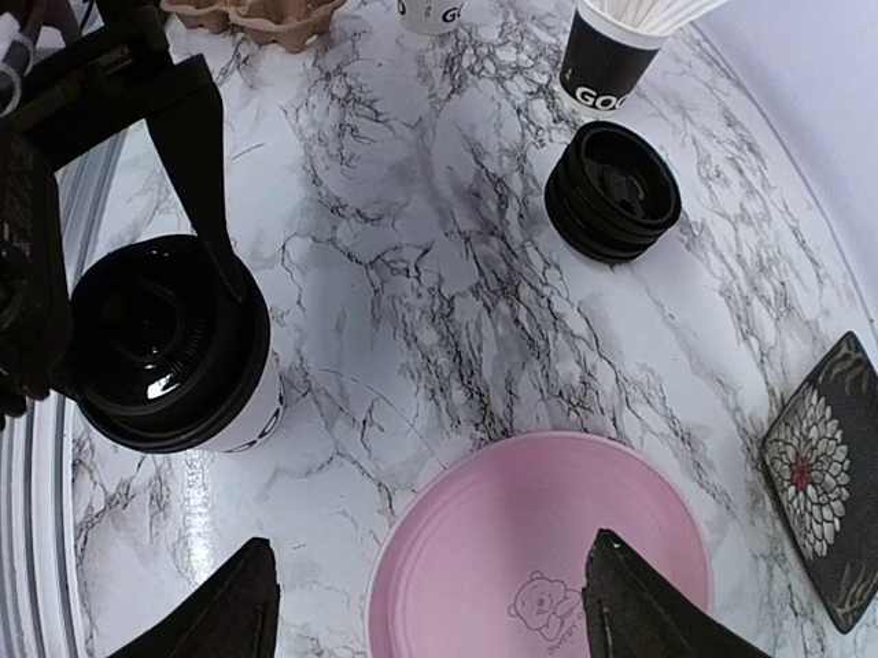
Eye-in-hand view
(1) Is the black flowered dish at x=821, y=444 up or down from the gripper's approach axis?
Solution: down
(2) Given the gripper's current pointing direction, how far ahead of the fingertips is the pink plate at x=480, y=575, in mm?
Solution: about 89 millimetres
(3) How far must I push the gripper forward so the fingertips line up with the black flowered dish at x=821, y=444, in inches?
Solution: about 5.7 inches
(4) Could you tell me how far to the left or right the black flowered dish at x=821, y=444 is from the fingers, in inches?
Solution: right: 12.2 inches
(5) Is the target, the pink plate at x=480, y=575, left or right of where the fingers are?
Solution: right
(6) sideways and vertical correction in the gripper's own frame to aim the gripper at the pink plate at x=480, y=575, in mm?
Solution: right: 28 millimetres, then down: 137 millimetres
